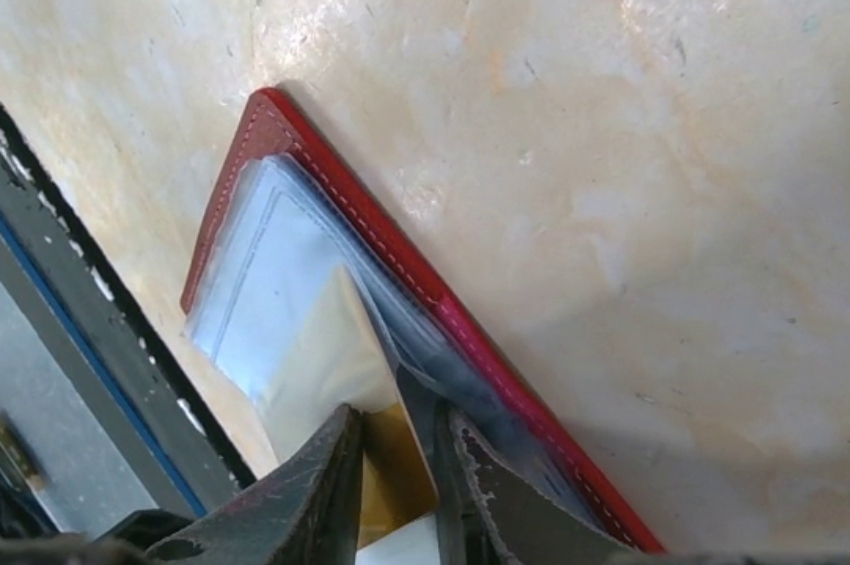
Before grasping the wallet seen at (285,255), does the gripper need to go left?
yes
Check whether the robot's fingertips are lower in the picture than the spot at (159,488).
No.
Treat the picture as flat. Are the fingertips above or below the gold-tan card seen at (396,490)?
In the picture, the fingertips are above the gold-tan card seen at (396,490).
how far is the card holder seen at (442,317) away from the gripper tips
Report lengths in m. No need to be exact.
Right now, the card holder seen at (442,317) is 0.03 m from the gripper tips.
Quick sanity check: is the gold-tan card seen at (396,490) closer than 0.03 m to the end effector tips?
yes
